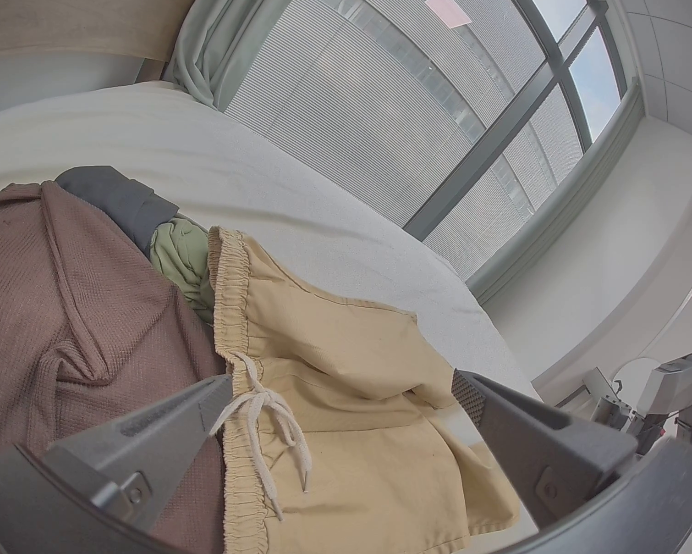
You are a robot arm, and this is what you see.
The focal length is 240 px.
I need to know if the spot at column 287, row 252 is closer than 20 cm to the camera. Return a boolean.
false
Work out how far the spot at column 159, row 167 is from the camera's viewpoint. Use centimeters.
31.2 cm
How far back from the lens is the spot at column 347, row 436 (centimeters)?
22.9 cm
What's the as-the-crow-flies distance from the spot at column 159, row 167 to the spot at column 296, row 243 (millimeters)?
288 mm
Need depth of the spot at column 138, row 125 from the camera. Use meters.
0.334 m
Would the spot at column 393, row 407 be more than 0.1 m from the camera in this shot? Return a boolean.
true
